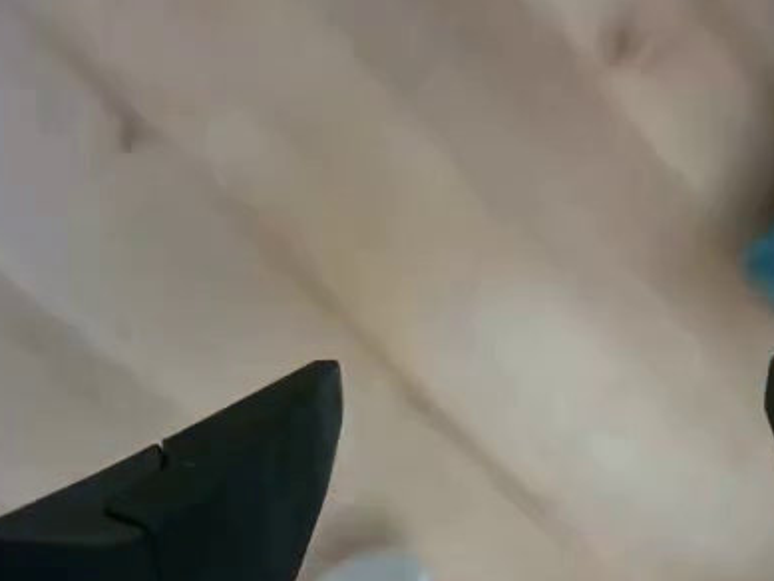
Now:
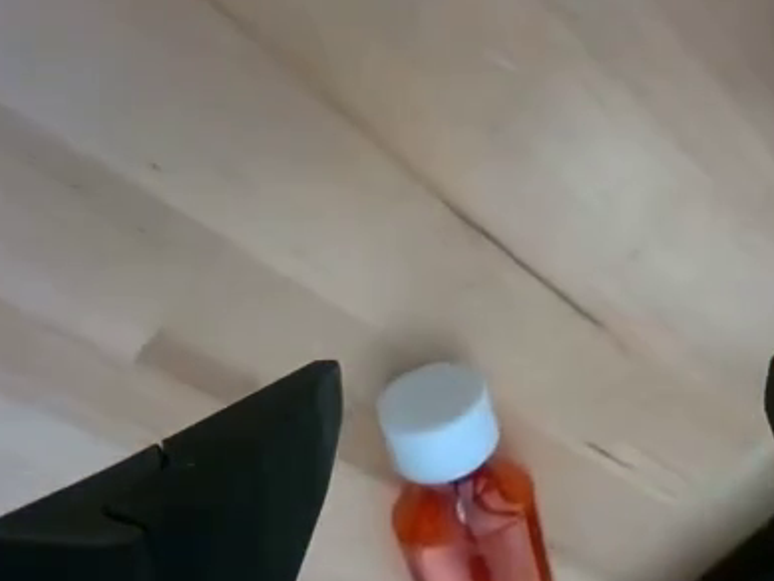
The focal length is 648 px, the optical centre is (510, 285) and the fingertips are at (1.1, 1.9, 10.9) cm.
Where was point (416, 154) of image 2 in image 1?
[380, 334]
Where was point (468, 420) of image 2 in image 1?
out of view
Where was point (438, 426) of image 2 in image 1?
out of view
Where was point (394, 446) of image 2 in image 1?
out of view
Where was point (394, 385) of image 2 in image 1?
[332, 571]
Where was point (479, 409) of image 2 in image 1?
out of view
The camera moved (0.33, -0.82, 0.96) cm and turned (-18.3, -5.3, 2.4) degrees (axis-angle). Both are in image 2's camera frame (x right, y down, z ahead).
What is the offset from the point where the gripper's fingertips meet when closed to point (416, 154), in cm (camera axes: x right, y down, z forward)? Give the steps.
Match in image 1: (380, 334)
Lens distortion: small
Corrected for the turn = (380, 334) rotated by (18.3, 5.3, -2.4) degrees = (437, 129)
Shift in y = 129 - 154 = -25 px
Pixels from centre = 129 - 285 = -156 px
Depth = (focal length * move down - pixels from centre * move ahead) / shift = (648 * (-0.82) - (-156) * 0.96) / (-25) = (-531.36 - (-149.76)) / (-25) = -381.6 / (-25) = 15.3 cm
Right of the camera = (x - centre x) * depth / focal length = (416 - 510) * 15.3 / 648 = -2.2 cm
Down from the camera = (y - centre y) * depth / focal length = (154 - 285) * 15.3 / 648 = -3.1 cm
Offset = (right, down, depth) - fingertips = (-2.2, -3.1, 15.3) - (1.1, 1.9, 10.9) = (-3.3, -5.0, 4.4) cm
If I closed now, would that point be between the fingertips? no
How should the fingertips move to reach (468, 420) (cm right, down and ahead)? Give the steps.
Match in image 1: out of view, so can't triangulate
Depth ~ 16.8 cm
Right of the camera = (x - centre x) * depth / focal length = (468 - 510) * 16.8 / 648 = -1.1 cm
Down from the camera = (y - centre y) * depth / focal length = (420 - 285) * 16.8 / 648 = 3.5 cm
Offset = (right, down, depth) - fingertips = (-1.1, 3.5, 16.8) - (1.1, 1.9, 10.9) = (-2.2, 1.6, 5.9) cm
If I closed now, would that point be between the fingertips? no
